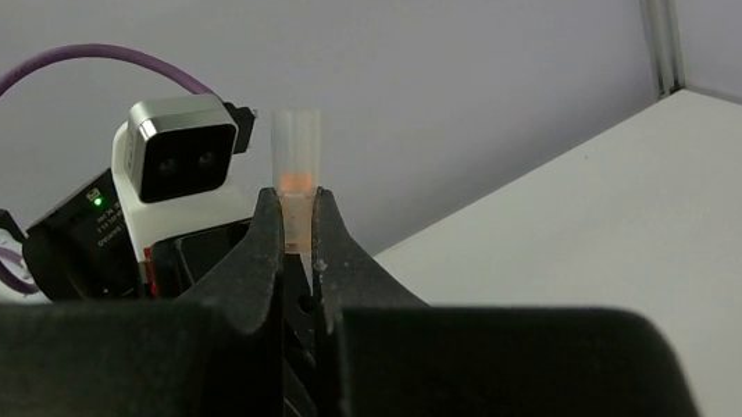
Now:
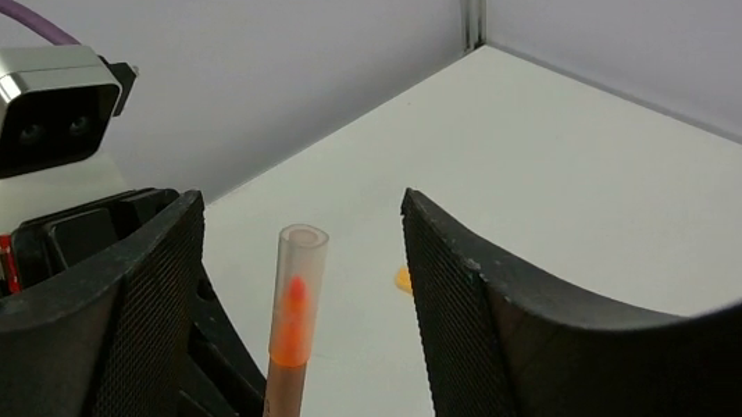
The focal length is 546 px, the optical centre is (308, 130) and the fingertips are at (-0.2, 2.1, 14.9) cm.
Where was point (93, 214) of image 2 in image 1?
[214, 232]
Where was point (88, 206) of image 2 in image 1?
[214, 227]
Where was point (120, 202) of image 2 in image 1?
[239, 224]
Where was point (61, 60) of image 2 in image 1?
[192, 106]
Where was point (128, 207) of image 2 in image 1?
[243, 228]
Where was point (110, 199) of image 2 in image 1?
[233, 223]
